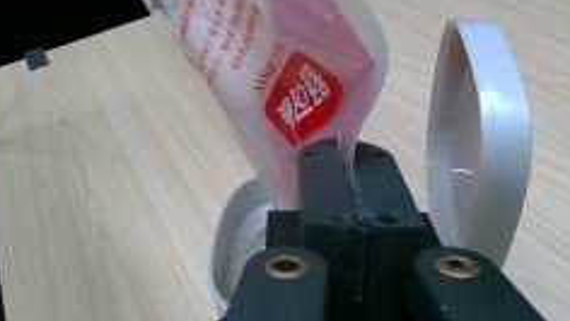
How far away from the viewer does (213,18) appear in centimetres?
16.0

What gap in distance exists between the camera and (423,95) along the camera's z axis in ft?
1.404

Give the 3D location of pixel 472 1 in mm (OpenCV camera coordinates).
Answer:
(195, -166, 538)

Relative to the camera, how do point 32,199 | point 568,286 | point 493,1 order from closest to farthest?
point 568,286, point 32,199, point 493,1

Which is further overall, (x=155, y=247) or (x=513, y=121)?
(x=155, y=247)

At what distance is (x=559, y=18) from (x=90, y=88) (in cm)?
45.4

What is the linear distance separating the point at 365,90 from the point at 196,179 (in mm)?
277

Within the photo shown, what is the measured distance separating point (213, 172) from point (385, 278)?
318 millimetres

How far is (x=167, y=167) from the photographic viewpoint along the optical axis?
401mm

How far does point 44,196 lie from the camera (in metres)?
0.396

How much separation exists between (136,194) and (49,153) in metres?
0.106

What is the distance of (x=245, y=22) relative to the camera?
147 mm

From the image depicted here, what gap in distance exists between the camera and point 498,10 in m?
0.517

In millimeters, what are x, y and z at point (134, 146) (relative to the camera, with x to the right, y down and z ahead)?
(-122, -12, 428)

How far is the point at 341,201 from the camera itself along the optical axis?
0.286 ft

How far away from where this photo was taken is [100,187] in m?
0.396

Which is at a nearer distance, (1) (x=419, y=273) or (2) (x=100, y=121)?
(1) (x=419, y=273)
